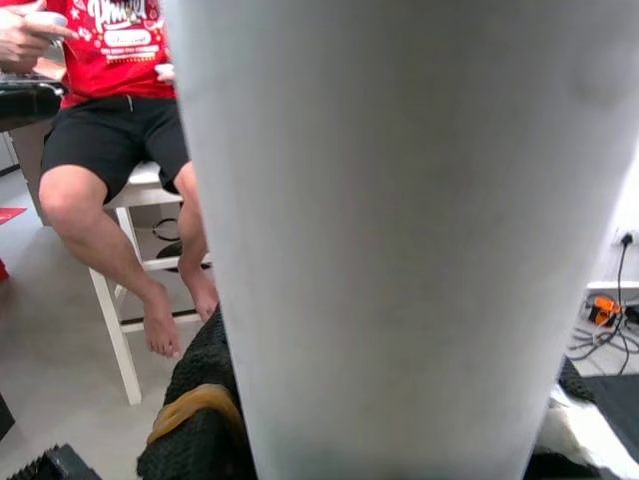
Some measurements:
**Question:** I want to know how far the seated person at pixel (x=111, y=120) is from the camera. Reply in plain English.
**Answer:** Roughly 98.2 centimetres from the viewpoint.

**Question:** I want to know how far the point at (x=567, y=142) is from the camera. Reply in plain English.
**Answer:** Roughly 4.5 centimetres from the viewpoint.

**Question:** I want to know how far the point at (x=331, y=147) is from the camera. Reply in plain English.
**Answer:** Roughly 4.5 centimetres from the viewpoint.

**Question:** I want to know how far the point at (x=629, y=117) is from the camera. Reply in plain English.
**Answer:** Roughly 4.5 centimetres from the viewpoint.

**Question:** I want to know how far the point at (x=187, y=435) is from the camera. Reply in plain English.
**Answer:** Roughly 6.2 centimetres from the viewpoint.

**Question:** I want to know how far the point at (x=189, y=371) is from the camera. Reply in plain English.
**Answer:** Roughly 6.6 centimetres from the viewpoint.

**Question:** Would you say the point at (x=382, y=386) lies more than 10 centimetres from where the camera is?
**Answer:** No

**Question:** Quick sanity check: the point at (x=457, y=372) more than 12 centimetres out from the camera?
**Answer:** No

